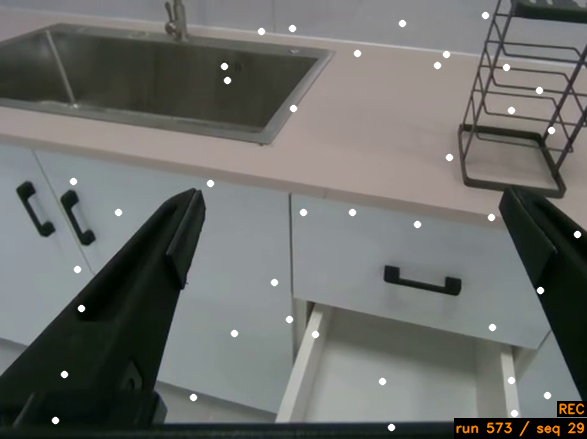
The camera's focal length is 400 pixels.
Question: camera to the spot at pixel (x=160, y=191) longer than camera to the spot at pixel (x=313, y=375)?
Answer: no

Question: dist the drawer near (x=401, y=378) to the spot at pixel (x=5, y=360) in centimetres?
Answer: 104.0 centimeters

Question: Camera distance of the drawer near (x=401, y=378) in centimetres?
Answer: 71.0 centimeters

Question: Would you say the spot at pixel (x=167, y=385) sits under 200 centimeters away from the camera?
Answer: yes

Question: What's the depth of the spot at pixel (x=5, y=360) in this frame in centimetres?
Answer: 111.9 centimeters

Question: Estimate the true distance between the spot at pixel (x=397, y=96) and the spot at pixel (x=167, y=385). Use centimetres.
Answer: 88.2 centimeters

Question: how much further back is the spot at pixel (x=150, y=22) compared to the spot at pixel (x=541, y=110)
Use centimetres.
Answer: 37.3 centimeters

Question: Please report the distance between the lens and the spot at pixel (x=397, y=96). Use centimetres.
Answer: 67.9 centimeters

